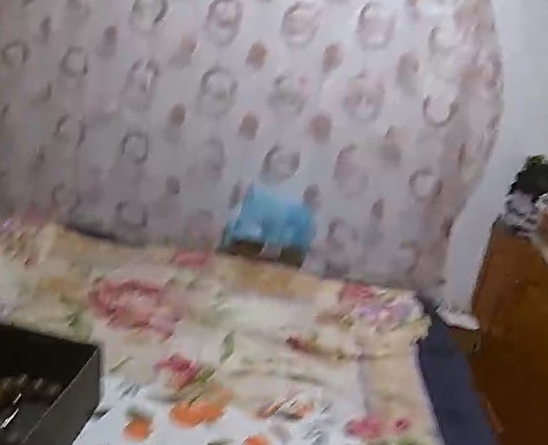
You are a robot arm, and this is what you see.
- Am I right that pixel <145, 389> is closer to the camera than pixel <518, 199>, or not? Yes or no?
- yes
- Am I right that pixel <52, 248> is closer to the camera than pixel <296, 21>, or not? Yes or no?
- yes
- How far from the camera would you say pixel <441, 157> is? No need to be exact.
- Its depth is about 2.1 m.
- Not the pixel distance, the real one: how far is pixel <441, 157> from pixel <0, 156>? No need to be exact.
- approx 2.0 m
- From the camera, how far is pixel <0, 156>? No need to be exact.
- The depth is 2.2 m.
